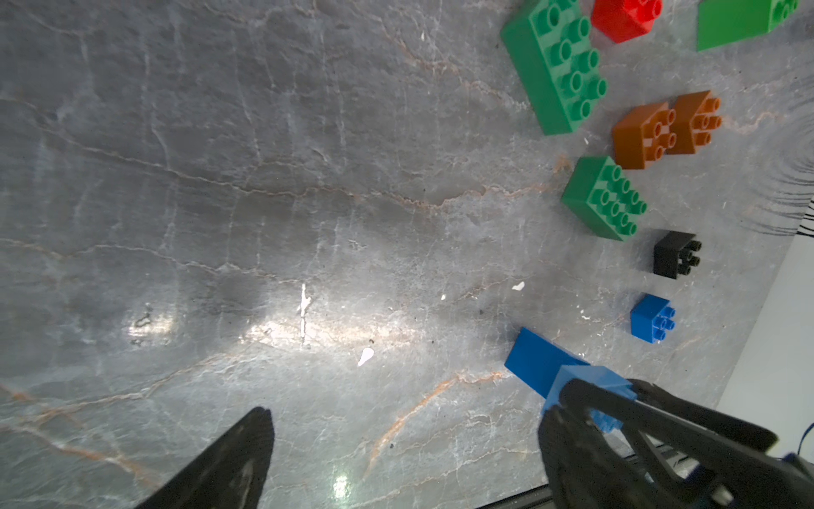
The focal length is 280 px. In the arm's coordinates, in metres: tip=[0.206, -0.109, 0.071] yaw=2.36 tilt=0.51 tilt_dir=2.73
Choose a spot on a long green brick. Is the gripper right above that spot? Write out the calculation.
Long green brick: at (556, 66)
Where the gripper would land: (348, 327)
Gap right in the picture ≈ 0.109 m
Gap up in the picture ≈ 0.120 m
Picture right, in the arm's axes = (cos(yaw), sin(yaw)) = (cos(2.36), sin(2.36)) = (-0.710, 0.704)
Picture up, in the arm's axes = (-sin(yaw), cos(yaw)) = (-0.704, -0.710)
Move = gap right × picture right + gap up × picture up = 0.109 × (-0.710, 0.704) + 0.120 × (-0.704, -0.710) = (-0.162, -0.008) m
Target = tip + move = (0.206, -0.109) + (-0.162, -0.008) = (0.044, -0.117) m
Length of the move = √((-0.162)² + (-0.008)²) = 0.162 m
Lined up (within 0.02 m)? 0.162 ≥ 0.02, so no
